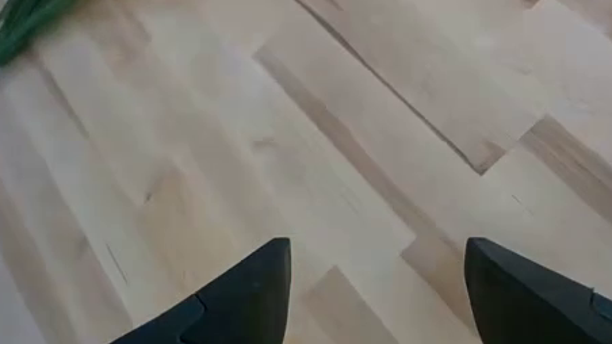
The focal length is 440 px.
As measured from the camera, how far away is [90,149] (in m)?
0.345

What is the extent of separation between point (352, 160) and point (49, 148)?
0.844ft

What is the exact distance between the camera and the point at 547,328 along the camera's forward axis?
0.069m

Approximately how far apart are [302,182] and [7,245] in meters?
0.266

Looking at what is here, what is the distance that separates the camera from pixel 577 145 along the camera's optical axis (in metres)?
0.195

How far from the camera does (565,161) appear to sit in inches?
7.73

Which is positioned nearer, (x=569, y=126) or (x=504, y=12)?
(x=569, y=126)

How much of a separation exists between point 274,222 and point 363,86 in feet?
0.312

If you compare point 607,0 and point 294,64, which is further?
point 294,64

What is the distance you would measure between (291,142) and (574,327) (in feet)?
0.702

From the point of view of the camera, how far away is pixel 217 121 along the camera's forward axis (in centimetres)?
29.5

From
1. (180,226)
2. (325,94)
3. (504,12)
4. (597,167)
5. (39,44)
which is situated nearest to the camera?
(597,167)

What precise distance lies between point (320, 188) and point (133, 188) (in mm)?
144

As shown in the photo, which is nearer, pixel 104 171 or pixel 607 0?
pixel 607 0

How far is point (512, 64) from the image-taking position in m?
0.215

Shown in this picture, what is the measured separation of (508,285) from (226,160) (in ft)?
0.737

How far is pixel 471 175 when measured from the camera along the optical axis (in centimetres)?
21.5

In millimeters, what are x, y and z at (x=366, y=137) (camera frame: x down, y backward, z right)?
(-19, -245, 34)

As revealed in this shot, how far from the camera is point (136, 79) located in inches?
13.17

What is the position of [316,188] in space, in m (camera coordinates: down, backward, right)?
(0.010, -0.254, 0.006)

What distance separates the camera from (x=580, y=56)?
201 millimetres

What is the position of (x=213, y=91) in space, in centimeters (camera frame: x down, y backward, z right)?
(-5.3, -30.0, -6.0)

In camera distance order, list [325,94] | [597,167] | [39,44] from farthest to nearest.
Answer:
[39,44], [325,94], [597,167]
